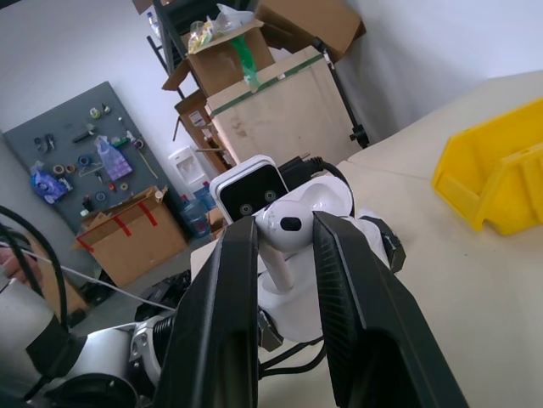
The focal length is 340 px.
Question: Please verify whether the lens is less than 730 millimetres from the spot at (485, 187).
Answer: yes

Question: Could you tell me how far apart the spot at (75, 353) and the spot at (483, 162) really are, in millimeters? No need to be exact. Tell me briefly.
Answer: They're about 476 millimetres apart.

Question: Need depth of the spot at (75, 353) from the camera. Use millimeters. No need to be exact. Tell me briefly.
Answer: About 275 millimetres from the camera.

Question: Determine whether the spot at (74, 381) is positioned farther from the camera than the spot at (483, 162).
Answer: no

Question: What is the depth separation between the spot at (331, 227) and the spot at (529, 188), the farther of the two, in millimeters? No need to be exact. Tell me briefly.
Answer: My estimate is 221 millimetres.

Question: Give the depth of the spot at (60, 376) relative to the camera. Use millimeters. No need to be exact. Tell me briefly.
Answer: The depth is 260 millimetres.

